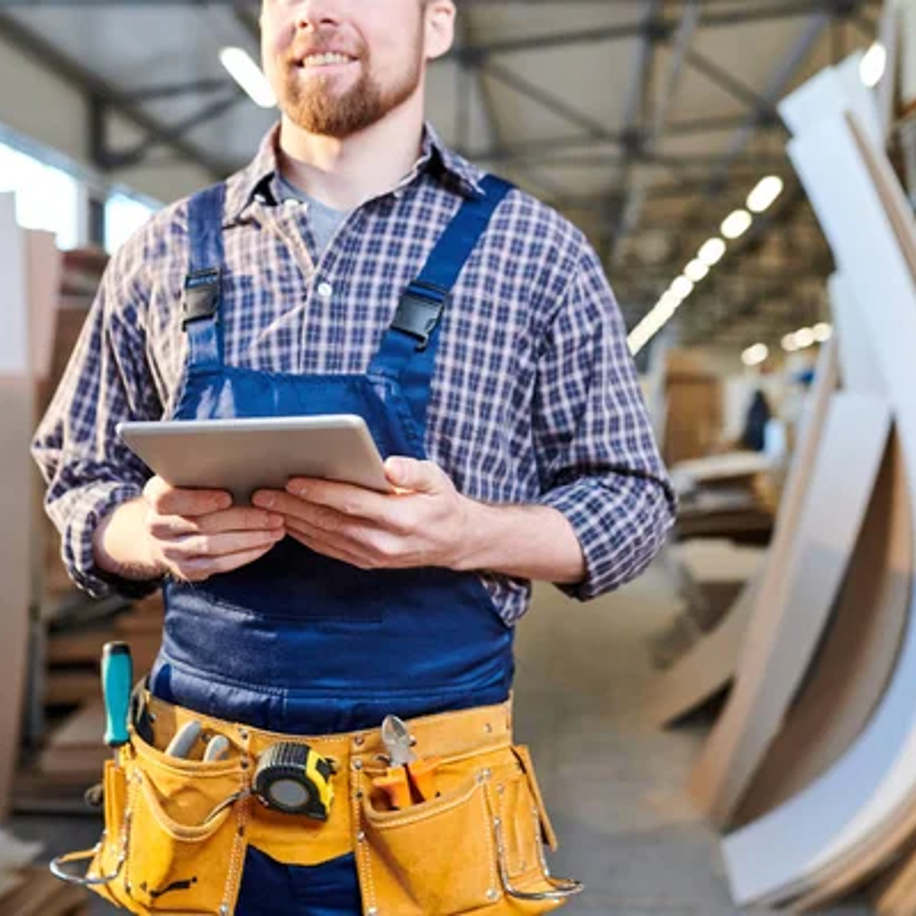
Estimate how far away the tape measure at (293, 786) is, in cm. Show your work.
Opposite edges: (251, 785), (333, 785)
True span ≈ 9.2 cm
Span in the image = 333 - 251 = 82 px
Focal length ≈ 1000 px
Distance from the camera = focal length · true span / span in the image = 1000 · 9.2 / 82 = 112.2 cm
